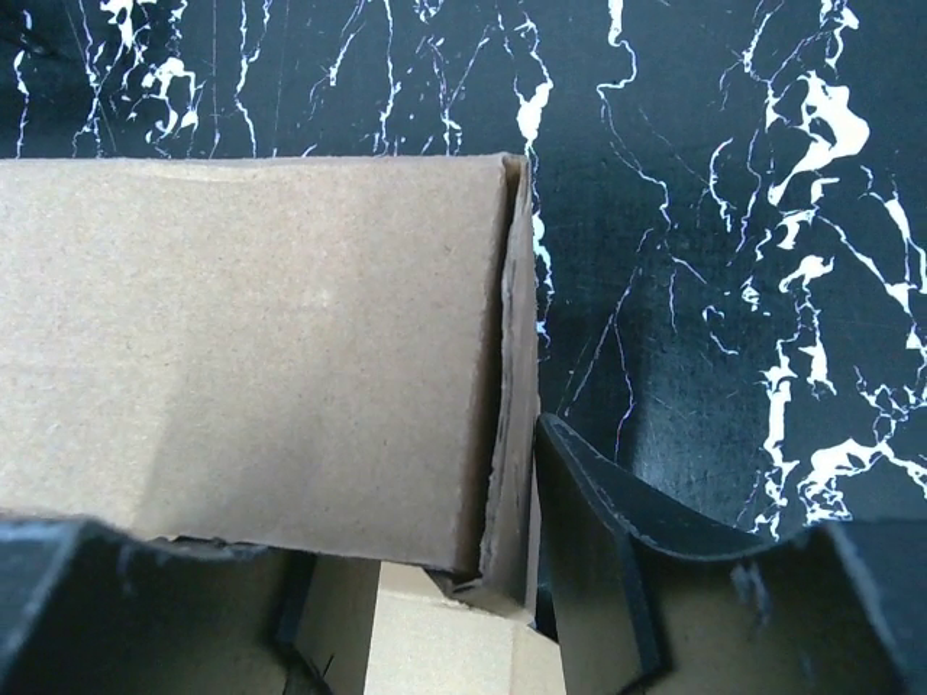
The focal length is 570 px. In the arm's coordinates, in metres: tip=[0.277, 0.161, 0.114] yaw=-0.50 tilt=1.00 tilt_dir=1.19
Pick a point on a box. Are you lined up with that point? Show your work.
Box: at (278, 354)
Where the gripper would land if lowered straight down: (462, 427)
Error right in the picture ≈ -0.011 m
Error up in the picture ≈ 0.011 m
Picture right, in the arm's axes = (cos(yaw), sin(yaw)) = (cos(-0.50), sin(-0.50)) = (0.878, -0.479)
Picture up, in the arm's axes = (-sin(yaw), cos(yaw)) = (0.479, 0.878)
Move = error right × picture right + error up × picture up = -0.011 × (0.878, -0.479) + 0.011 × (0.479, 0.878) = (-0.004, 0.015) m
Goal = tip + move = (0.277, 0.161) + (-0.004, 0.015) = (0.273, 0.176) m
Length of the move = √((-0.004)² + 0.015²) = 0.016 m
Lined up (within 0.02 m)? 0.016 < 0.02, so yes
